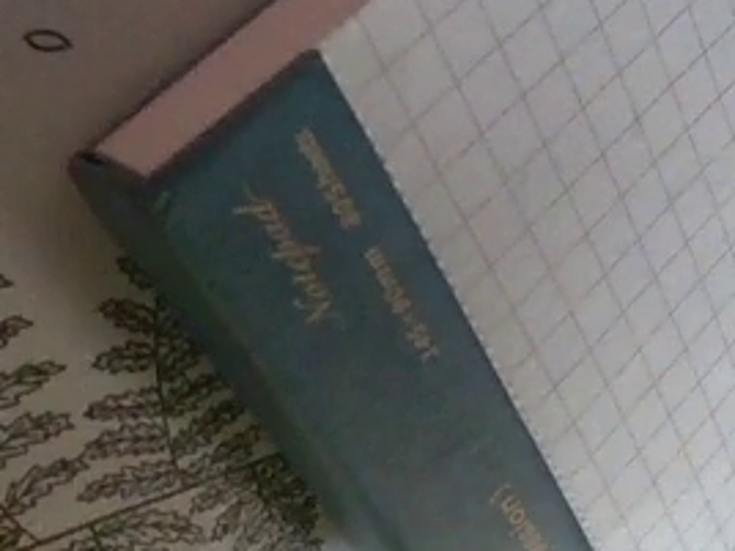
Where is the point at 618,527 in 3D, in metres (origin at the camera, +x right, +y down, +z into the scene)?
(0.026, 0.026, 0.108)

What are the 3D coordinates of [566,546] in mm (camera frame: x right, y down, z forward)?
(19, 26, 104)

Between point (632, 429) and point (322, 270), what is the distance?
4.2cm

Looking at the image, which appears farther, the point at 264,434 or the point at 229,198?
the point at 264,434

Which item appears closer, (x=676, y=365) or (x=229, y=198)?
(x=229, y=198)

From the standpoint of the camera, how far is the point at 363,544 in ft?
0.317

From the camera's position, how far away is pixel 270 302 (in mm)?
78

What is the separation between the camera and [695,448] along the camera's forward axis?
0.113m

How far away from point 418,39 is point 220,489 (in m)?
0.043

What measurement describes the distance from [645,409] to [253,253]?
0.049 m

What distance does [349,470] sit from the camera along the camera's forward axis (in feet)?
0.285

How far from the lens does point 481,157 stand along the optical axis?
3.39 inches

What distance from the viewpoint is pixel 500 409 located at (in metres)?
0.094

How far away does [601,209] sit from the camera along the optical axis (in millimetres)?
96

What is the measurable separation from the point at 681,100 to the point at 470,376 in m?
0.033

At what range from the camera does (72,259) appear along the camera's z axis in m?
0.082

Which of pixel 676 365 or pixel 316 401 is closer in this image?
pixel 316 401

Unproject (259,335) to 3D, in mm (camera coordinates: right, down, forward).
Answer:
(-8, 4, 78)

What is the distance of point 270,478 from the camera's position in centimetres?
9.8
